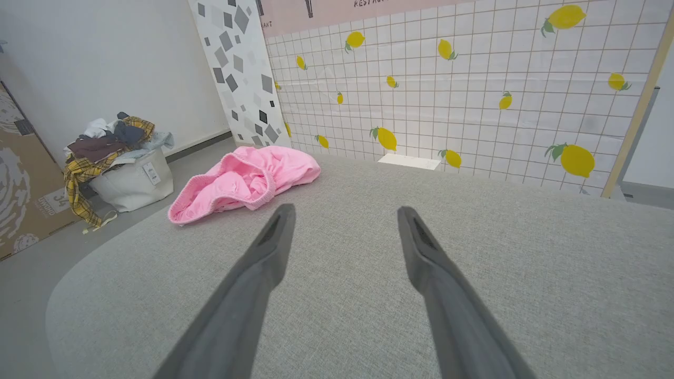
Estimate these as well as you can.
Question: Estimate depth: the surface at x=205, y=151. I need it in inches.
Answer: About 74.6 in.

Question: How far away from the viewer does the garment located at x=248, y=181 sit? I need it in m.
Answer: Roughly 0.418 m from the viewpoint.

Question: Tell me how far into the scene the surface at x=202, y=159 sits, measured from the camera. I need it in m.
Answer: About 1.759 m from the camera.

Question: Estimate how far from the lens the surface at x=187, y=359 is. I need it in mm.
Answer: 52 mm from the camera.

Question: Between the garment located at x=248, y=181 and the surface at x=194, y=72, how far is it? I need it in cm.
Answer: Best guess: 178.0 cm.

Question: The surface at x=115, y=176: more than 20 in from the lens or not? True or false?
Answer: true

